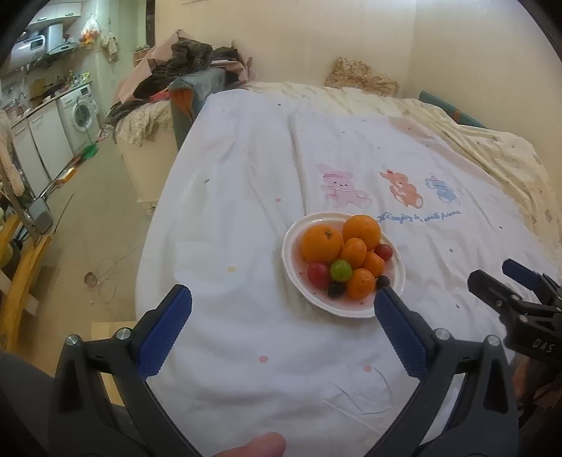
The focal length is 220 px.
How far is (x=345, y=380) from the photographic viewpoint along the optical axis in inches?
7.58

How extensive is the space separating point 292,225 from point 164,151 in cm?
68.7

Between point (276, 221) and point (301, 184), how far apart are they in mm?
125

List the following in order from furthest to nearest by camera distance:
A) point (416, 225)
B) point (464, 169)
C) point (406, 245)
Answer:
1. point (464, 169)
2. point (416, 225)
3. point (406, 245)

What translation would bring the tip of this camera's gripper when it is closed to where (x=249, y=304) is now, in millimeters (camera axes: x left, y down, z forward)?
(40, 61, 121)

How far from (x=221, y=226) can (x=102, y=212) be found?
1258 mm

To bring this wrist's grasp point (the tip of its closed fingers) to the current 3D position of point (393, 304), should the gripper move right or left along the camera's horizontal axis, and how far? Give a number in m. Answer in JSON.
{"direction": "right", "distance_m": 0.051}

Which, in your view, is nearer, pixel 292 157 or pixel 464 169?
pixel 292 157

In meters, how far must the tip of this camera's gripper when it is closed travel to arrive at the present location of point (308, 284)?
0.167

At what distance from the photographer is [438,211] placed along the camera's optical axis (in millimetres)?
423

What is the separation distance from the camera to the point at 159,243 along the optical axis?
0.312m

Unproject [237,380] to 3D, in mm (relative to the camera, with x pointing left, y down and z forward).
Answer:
(46, 162, 180)

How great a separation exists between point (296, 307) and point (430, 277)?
0.242 m

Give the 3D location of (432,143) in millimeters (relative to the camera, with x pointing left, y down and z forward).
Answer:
(-628, -342, 697)

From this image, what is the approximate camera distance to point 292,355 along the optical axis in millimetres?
214

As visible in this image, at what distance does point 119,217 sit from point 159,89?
78.0 centimetres

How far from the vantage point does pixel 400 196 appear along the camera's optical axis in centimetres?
45.3

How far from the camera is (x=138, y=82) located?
0.510 meters

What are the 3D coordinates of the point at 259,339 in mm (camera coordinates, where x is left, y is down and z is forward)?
(27, 131, 223)

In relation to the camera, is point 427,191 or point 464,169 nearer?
point 427,191

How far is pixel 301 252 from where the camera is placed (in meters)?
0.320

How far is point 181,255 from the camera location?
10.91 inches

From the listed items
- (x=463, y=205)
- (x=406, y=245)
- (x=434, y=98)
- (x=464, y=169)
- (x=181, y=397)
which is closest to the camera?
(x=181, y=397)

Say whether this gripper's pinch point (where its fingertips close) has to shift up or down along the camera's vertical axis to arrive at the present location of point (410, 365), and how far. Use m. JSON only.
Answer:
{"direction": "down", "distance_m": 0.020}

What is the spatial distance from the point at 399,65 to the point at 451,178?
1.481 meters

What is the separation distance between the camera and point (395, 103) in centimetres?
107.2
